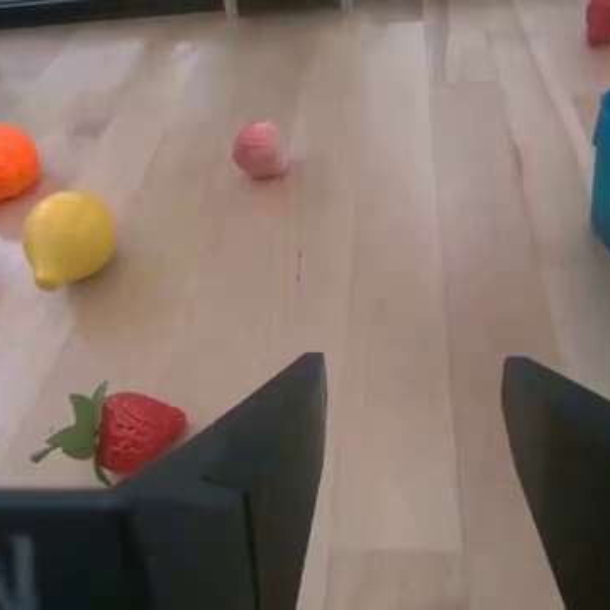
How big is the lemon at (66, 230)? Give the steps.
Real size: about 4.5 cm
Opposite edges: (54, 195), (83, 278)
Size in the image = sqrt((83 - 54)^2 + (278 - 195)^2) = 88 px
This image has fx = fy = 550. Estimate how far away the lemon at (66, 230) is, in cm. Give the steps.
Depth = focal length * real size / size in the image = 550 * 4.5 / 88 = 28.1 cm
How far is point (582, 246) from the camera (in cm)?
28.3
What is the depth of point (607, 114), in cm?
24.2
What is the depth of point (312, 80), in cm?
42.0
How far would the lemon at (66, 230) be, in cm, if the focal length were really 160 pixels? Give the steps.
Depth = focal length * real size / size in the image = 160 * 4.5 / 88 = 8.2 cm
